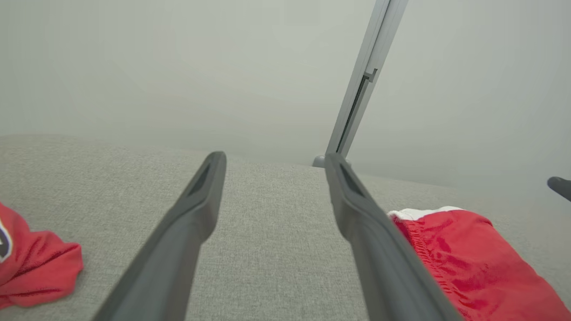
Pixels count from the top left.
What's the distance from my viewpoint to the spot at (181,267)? 67 mm
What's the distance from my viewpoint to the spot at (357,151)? 760 mm
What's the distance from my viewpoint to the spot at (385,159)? 781 mm
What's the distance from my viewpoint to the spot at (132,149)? 387 mm
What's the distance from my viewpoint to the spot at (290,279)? 244 mm
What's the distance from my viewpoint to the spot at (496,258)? 261 mm
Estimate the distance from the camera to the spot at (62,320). 179 mm
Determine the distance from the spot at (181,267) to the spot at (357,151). 733 mm
